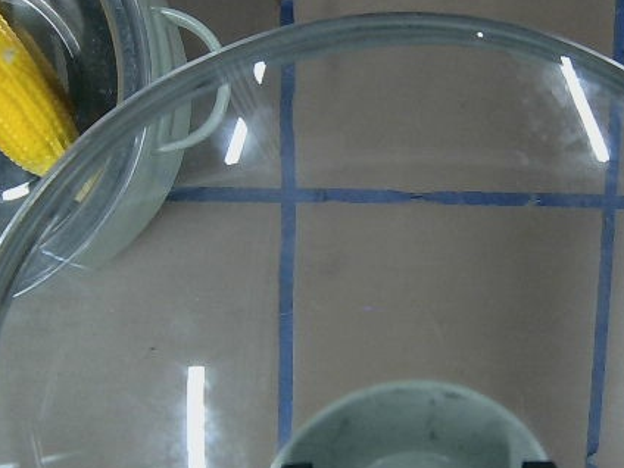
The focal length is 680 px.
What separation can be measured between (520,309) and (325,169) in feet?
0.581

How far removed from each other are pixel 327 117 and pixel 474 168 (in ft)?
0.360

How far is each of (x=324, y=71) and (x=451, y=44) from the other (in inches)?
10.96

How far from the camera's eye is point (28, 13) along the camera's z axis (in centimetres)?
42.5

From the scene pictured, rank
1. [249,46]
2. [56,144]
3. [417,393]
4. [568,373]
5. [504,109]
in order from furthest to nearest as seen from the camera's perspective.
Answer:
[568,373] > [504,109] > [56,144] > [249,46] > [417,393]

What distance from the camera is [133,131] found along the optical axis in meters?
0.187

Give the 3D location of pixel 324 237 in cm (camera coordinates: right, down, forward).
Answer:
(0.9, 0.3, 48.5)

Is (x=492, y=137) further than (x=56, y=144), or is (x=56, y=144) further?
(x=492, y=137)

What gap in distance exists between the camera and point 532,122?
47.2 centimetres

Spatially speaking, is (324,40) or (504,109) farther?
(504,109)

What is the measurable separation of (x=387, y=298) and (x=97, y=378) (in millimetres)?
208

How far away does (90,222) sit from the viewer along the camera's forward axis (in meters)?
0.344

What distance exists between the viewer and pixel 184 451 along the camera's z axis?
0.489m

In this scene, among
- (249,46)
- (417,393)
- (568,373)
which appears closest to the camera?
(417,393)

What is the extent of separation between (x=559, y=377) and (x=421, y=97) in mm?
234

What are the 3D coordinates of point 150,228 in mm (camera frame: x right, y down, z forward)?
(-110, -3, 482)

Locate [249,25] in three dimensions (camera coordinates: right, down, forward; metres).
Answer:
(-0.042, -0.140, 0.470)

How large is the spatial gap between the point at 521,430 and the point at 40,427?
41.6cm

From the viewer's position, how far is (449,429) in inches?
5.86

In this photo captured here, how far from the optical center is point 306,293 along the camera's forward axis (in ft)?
1.605

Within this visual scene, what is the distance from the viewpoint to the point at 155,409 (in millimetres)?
484

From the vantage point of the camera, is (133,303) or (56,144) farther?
(133,303)

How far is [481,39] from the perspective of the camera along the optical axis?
0.188 m
